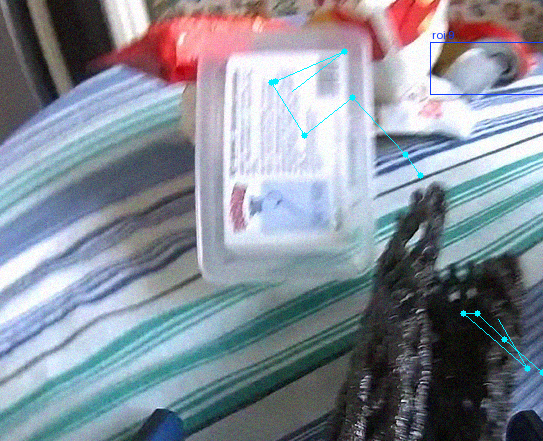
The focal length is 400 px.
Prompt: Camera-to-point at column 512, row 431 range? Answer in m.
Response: 0.080 m

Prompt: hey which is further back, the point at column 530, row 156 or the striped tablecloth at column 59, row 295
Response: the point at column 530, row 156

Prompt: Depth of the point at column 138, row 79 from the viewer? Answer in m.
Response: 0.350 m

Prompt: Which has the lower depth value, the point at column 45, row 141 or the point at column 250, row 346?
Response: the point at column 250, row 346

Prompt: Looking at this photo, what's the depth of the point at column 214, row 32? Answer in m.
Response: 0.132 m

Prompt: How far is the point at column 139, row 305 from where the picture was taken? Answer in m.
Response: 0.152 m

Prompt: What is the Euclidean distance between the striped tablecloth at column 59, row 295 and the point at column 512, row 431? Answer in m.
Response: 0.184 m

